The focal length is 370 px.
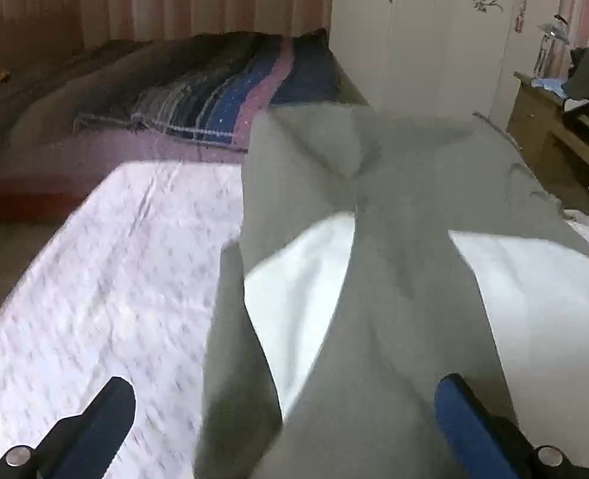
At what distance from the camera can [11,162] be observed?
116.3 cm

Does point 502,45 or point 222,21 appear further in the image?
point 222,21

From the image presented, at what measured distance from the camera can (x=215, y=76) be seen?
140.9 cm

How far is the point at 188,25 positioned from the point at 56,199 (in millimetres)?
2098

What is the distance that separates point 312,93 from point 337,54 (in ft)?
3.788

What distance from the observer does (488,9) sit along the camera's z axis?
6.035ft

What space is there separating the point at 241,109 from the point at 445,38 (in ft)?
5.707

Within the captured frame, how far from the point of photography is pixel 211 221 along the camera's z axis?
30.3cm

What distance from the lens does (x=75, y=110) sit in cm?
118.6

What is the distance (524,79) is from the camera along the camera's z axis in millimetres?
1569

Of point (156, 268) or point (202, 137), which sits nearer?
point (156, 268)

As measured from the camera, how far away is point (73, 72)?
1672 millimetres

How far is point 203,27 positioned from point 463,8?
199.4 cm

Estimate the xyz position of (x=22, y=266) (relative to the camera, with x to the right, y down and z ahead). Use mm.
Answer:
(-1117, 80, 1212)

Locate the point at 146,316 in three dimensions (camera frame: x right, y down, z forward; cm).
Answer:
(-9.6, 4.8, 21.9)

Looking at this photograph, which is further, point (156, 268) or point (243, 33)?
point (243, 33)

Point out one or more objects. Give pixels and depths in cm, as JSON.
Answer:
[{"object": "pink floral bed sheet", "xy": [92, 301], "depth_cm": 22.5}, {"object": "white wardrobe", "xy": [431, 16], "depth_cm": 194.8}, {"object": "cluttered wooden desk", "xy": [574, 123], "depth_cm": 122.7}, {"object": "striped blanket", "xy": [187, 99], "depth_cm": 115.5}]

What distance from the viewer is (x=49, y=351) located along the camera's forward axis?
189mm
